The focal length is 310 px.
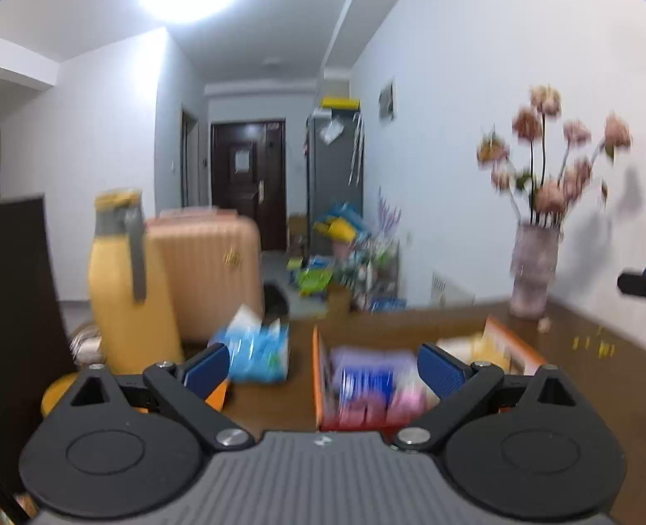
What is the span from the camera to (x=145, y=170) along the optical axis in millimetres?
2373

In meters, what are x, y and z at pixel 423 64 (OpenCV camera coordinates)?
(0.614, -1.226, 1.570)

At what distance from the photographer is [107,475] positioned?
37mm

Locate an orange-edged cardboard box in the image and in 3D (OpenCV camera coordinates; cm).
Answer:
(316,374), at (-0.8, 14.4, 38.2)

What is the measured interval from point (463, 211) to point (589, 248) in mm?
765

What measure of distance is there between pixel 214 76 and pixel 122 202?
4360 mm

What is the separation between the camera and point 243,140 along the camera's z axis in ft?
14.76

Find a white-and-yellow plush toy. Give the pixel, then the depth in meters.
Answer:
[471,346], 0.472 meters

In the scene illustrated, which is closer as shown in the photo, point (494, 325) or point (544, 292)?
point (494, 325)

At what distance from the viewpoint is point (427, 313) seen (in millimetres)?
752

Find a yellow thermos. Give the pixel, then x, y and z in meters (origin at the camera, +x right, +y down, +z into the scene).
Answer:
[126,291], at (-0.276, 0.039, 0.374)

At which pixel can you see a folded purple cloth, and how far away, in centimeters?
[367, 355], 49.2 centimeters

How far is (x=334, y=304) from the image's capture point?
7.667 ft

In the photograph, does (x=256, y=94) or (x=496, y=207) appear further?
(x=256, y=94)

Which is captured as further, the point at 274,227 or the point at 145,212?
the point at 274,227

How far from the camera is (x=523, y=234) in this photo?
0.67m

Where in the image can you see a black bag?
(18, 325)

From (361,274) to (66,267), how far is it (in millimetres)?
2942

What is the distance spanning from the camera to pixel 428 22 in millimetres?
1381

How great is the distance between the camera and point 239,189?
4.67 m

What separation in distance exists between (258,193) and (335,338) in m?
4.50

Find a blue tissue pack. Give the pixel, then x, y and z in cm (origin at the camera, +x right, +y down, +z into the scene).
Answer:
(255, 353), at (-10.8, 14.5, 47.6)

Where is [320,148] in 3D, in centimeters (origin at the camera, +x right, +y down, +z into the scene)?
(-2.9, -116.3, 303.1)
